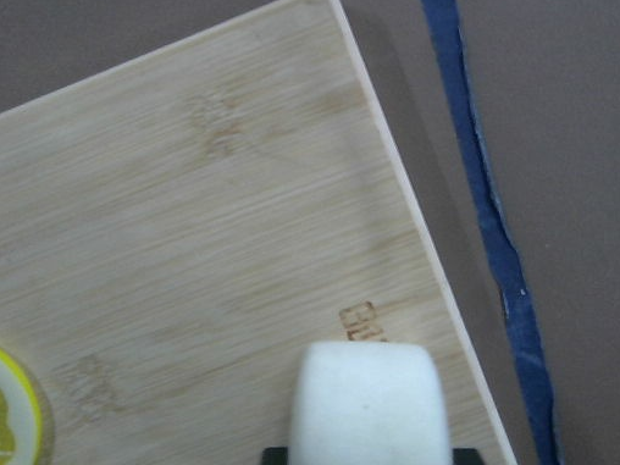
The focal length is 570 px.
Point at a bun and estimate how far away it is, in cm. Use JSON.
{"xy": [367, 405], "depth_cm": 13.2}
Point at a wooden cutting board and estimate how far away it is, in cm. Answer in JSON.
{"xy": [186, 222], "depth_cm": 16.1}
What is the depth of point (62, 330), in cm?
16.3
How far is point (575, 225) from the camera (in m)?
0.169
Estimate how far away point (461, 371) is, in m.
0.164
